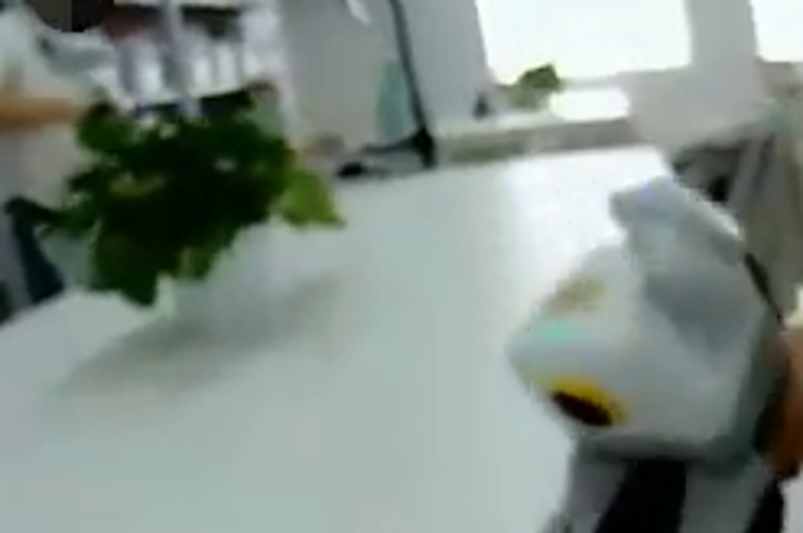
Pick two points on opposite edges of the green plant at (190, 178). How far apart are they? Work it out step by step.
Real size ~ 28.5 cm
Endpoints: (64, 232), (283, 140)
Size in pixels = sqrt((283 - 64)**2 + (232 - 140)**2) = 238 px
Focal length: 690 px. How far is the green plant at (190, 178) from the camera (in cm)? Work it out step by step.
Distance from the camera = focal length * real size / size in pixels = 690 * 28.5 / 238 = 82.6 cm
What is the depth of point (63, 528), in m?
0.481
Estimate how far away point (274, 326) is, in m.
0.851
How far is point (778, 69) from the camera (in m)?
4.066
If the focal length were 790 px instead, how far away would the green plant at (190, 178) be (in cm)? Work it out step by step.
Distance from the camera = focal length * real size / size in pixels = 790 * 28.5 / 238 = 94.6 cm
